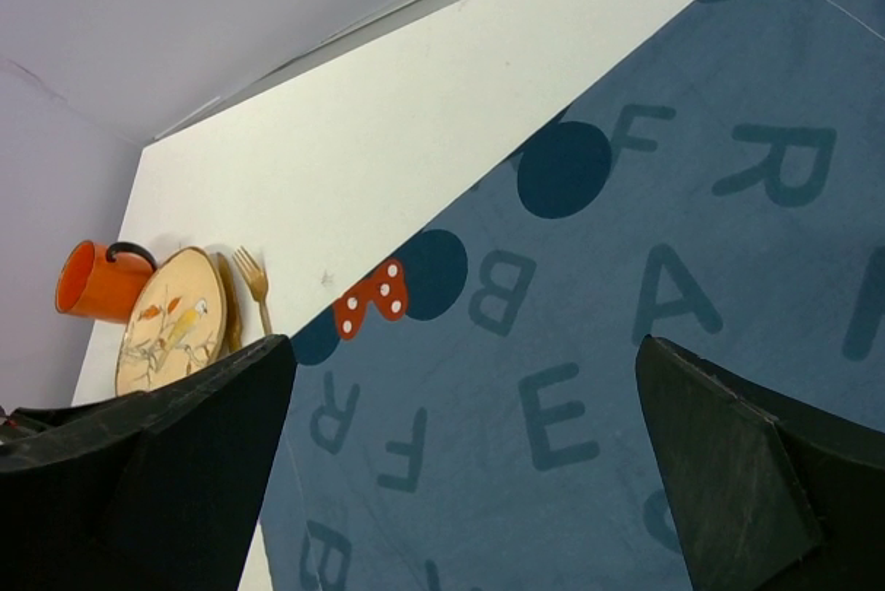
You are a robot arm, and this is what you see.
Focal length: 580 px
Q: Would the cloth at (613, 285) mostly fit inside a crop of the image's left half?
A: No
Q: Holding the gripper still, which way must the red dotted bow be shifted, left or right as the camera sees it, to end up at the gripper?
A: Right
